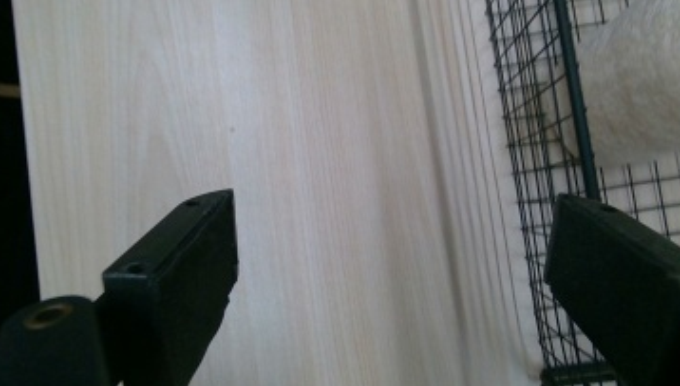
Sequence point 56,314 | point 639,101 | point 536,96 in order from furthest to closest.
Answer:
point 536,96, point 639,101, point 56,314

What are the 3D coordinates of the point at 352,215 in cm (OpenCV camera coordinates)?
(0.6, 1.1, 20.3)

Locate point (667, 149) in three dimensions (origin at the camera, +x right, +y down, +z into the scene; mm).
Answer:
(119, -16, 145)

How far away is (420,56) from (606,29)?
81 millimetres

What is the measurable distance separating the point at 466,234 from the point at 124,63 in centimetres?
19.5

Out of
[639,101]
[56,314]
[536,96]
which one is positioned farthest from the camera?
[536,96]

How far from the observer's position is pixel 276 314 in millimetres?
205

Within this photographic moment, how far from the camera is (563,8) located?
11.8 centimetres

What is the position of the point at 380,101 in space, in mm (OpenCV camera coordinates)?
(20, -45, 204)

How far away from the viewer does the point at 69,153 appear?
0.216 m

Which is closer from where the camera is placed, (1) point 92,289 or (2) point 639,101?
(2) point 639,101

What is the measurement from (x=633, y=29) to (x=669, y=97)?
0.025m

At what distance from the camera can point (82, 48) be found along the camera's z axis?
0.218 metres

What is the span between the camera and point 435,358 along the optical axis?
7.78 inches

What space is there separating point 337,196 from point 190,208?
0.393 ft

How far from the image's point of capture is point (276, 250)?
0.206m

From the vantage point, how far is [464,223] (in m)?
0.198

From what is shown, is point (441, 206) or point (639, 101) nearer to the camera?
point (639, 101)

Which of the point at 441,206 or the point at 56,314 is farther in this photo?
the point at 441,206

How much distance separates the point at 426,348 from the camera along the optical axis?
0.198 metres

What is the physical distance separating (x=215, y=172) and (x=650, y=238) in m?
0.182

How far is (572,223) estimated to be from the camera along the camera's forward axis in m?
0.087

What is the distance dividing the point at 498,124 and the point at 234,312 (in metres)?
0.159
